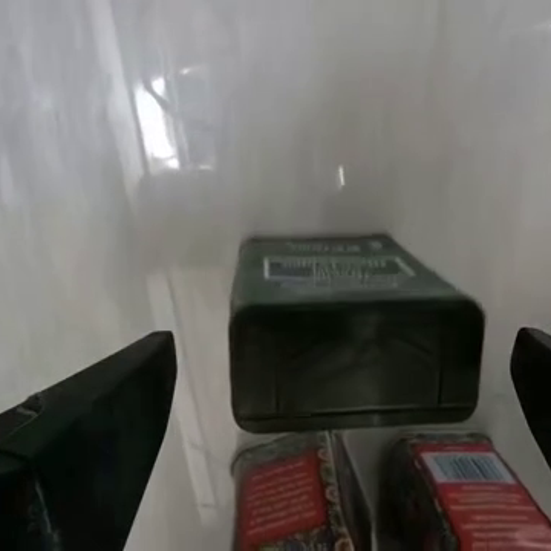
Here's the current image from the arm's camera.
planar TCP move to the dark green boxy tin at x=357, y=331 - 0.001 m right, 0.004 m up
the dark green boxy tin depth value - 0.112 m
